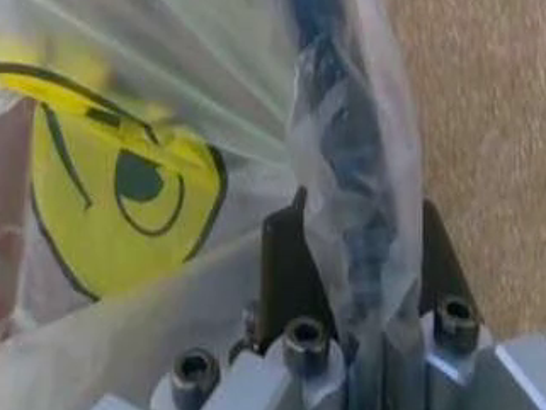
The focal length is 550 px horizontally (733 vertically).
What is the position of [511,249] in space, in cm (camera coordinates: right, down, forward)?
(14.2, 2.0, 32.6)

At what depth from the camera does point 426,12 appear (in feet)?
1.127

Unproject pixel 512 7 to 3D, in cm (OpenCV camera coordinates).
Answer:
(14.4, -8.8, 32.5)

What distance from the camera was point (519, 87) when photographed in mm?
324

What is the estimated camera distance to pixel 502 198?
328 mm

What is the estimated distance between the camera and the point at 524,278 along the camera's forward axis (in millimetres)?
323

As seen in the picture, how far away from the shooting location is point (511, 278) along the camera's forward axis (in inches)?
12.84

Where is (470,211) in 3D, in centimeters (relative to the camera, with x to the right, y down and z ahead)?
(12.1, 0.3, 33.5)

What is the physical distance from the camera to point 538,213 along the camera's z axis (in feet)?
1.053

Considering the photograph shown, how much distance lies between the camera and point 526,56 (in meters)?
0.323

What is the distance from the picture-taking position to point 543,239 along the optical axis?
1.048 ft

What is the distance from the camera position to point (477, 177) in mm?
334
